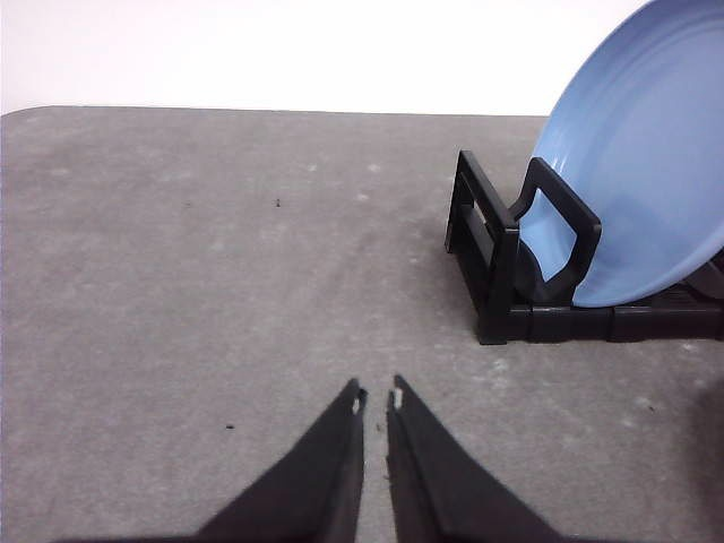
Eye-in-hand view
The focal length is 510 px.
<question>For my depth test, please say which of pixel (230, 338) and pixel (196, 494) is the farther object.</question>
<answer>pixel (230, 338)</answer>
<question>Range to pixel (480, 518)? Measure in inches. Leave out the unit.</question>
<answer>2.8</answer>
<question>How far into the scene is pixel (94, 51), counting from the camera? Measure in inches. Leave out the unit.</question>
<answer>25.5</answer>
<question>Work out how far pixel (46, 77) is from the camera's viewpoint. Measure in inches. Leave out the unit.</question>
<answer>26.0</answer>
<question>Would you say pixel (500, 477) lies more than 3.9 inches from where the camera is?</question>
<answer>Yes.</answer>
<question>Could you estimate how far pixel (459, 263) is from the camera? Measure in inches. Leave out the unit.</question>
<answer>15.2</answer>
